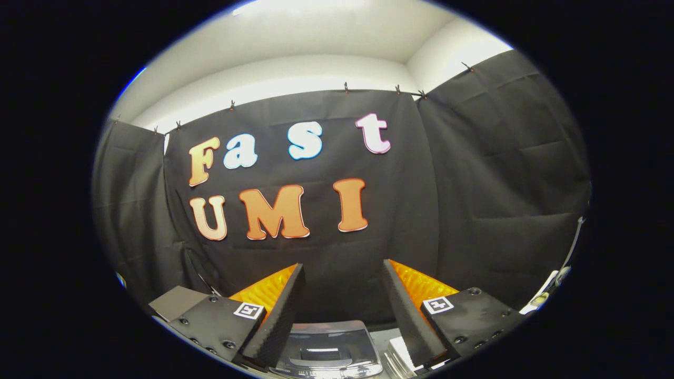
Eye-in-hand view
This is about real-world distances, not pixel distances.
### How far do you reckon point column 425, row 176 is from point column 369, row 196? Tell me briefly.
About 40.8 centimeters.

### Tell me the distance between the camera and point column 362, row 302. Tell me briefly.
Estimated at 92.9 centimeters.

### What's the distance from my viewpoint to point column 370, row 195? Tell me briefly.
Close to 96.0 centimeters.

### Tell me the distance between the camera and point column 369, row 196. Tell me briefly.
Roughly 95.9 centimeters.

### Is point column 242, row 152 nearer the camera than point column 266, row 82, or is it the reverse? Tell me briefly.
It looks like point column 242, row 152 is nearer.

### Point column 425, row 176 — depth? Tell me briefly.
It's roughly 101.0 centimeters from the lens.

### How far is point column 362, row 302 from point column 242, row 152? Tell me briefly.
Close to 134.7 centimeters.

